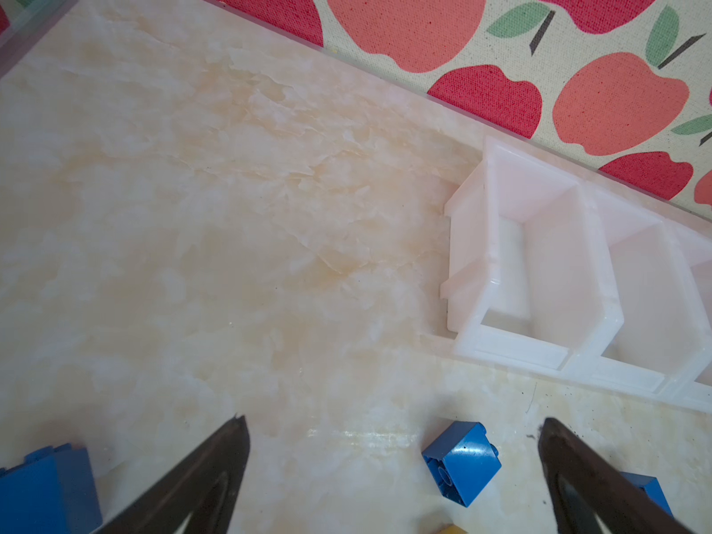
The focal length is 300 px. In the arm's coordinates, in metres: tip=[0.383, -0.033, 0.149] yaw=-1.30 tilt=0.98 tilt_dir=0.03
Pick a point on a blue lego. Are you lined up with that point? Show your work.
Blue lego: at (462, 460)
Spot straight below the gripper: (324, 428)
Gap right in the picture ~ 0.091 m
Gap up in the picture ~ -0.019 m
Picture right, in the arm's axes = (cos(yaw), sin(yaw)) = (cos(-1.30), sin(-1.30)) = (0.267, -0.964)
Picture up, in the arm's axes = (-sin(yaw), cos(yaw)) = (0.964, 0.267)
Move = gap right * picture right + gap up * picture up = 0.091 * (0.267, -0.964) + (-0.019) * (0.964, 0.267) = (0.006, -0.093) m
New position = tip + move = (0.383, -0.033) + (0.006, -0.093) = (0.389, -0.126) m
Distance to move = sqrt(0.006**2 + (-0.093)**2) = 0.093 m
Lined up (within 0.02 m)? 0.093 >= 0.02, so no
